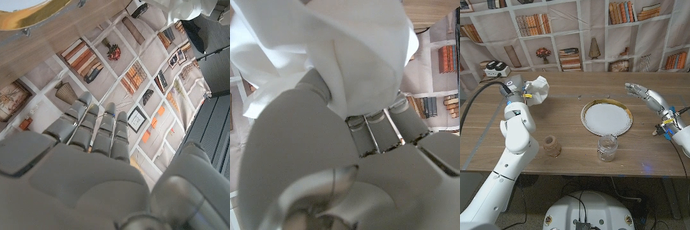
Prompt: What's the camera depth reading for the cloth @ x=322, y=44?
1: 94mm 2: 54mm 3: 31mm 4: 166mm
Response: 1

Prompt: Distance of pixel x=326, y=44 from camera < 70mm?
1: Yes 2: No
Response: 2

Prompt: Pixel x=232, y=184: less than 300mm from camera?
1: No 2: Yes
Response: 1

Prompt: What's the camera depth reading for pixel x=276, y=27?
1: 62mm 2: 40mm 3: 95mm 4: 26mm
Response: 3

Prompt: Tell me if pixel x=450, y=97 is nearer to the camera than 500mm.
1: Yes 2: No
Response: 2

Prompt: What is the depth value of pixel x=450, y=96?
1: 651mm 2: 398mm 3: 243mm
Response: 1

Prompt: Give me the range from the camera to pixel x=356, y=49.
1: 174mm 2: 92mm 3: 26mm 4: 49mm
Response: 2

